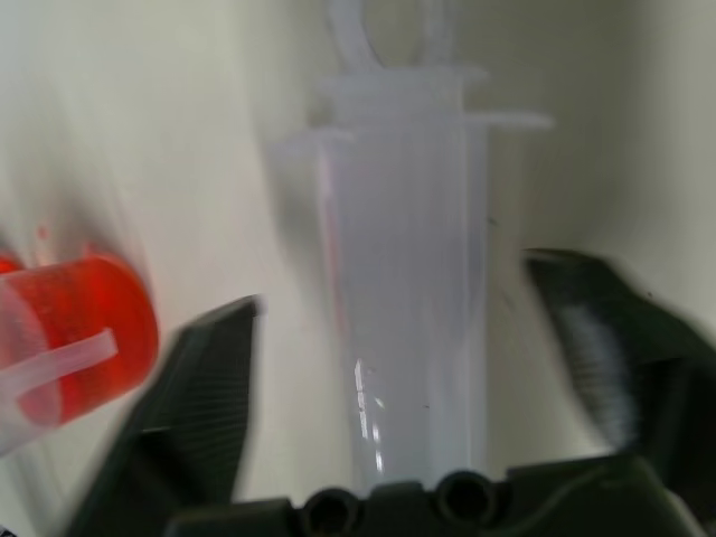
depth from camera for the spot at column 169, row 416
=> Roughly 7 centimetres.
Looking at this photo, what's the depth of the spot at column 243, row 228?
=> Roughly 15 centimetres.
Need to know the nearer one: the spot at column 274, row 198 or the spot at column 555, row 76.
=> The spot at column 555, row 76.
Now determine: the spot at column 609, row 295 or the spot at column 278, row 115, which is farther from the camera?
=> The spot at column 278, row 115.
